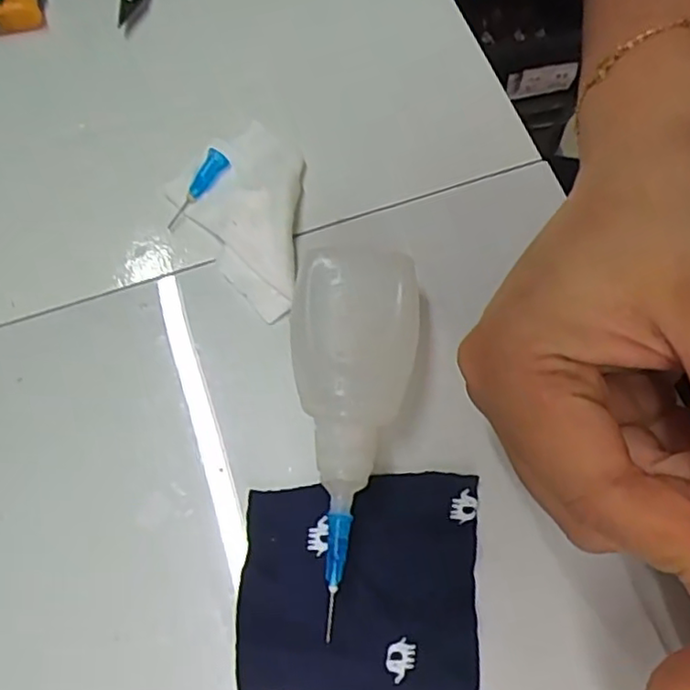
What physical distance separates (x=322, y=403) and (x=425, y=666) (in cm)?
7.1

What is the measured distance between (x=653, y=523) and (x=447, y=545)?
65 mm

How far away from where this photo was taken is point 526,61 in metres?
0.811

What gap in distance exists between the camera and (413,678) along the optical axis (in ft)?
0.539

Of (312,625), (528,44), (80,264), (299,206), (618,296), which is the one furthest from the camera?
(528,44)

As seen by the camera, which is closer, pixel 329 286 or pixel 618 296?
pixel 618 296

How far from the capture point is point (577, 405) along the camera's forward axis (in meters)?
0.132

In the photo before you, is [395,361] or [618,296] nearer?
[618,296]

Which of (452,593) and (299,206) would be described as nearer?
(452,593)

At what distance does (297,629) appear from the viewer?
170mm

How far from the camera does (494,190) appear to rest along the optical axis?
0.737 feet

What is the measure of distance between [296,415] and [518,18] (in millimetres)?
934

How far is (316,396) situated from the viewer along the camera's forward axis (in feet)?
0.575

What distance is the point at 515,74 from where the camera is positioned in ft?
2.711

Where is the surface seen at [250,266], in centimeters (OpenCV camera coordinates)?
(-3.0, -2.5, 20.7)

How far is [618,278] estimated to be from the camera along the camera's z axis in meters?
0.134

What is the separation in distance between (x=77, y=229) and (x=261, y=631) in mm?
233

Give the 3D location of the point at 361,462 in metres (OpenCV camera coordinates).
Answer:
(0.004, 0.030, 0.169)

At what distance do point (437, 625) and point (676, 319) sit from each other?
96mm

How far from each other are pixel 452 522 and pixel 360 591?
0.031 m

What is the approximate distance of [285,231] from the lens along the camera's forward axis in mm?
211

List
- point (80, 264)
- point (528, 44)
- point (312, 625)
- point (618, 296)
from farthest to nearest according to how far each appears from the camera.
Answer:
point (528, 44) > point (80, 264) > point (312, 625) > point (618, 296)

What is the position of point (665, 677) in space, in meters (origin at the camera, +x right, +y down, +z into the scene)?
(0.049, 0.051, 0.101)
